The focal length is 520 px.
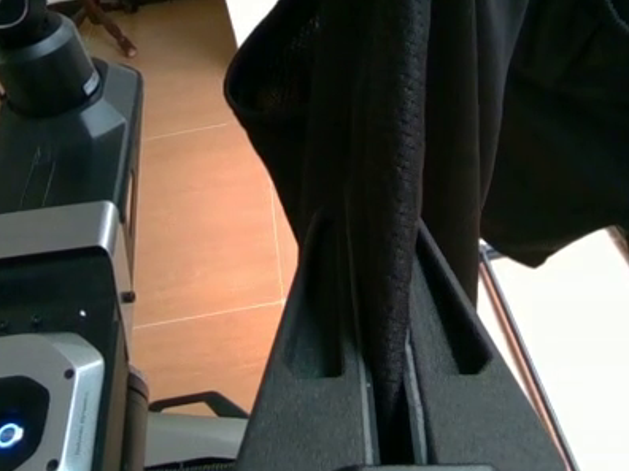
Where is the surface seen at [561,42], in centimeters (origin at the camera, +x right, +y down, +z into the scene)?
(22.3, -17.6, 46.1)

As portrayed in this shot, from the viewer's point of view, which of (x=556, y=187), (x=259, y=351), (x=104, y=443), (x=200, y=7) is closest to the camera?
(x=104, y=443)

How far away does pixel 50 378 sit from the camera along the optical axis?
1.154 feet

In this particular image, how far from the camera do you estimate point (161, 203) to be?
1679mm

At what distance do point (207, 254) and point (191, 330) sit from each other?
251 millimetres

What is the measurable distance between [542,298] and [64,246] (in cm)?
116.3

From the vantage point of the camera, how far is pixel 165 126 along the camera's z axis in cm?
194.1

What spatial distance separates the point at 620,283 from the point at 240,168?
1.162m

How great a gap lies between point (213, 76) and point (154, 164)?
0.509 m

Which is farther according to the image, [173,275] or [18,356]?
[173,275]

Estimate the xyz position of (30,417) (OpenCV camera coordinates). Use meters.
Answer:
(-0.193, 0.124, 0.346)

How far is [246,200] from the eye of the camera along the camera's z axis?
5.330 feet

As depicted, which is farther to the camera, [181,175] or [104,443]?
[181,175]

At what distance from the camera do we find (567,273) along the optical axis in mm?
1300

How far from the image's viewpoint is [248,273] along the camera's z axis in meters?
1.442

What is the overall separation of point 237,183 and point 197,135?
32.5cm

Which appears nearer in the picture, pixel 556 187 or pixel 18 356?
pixel 18 356

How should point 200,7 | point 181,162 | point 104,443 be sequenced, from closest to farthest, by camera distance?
point 104,443, point 181,162, point 200,7

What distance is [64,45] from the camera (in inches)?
18.59

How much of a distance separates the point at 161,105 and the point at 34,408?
1.844m

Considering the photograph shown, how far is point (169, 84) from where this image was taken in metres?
2.118

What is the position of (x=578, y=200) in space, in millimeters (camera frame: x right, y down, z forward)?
(290, -38, 559)

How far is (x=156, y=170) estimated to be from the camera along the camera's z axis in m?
1.788
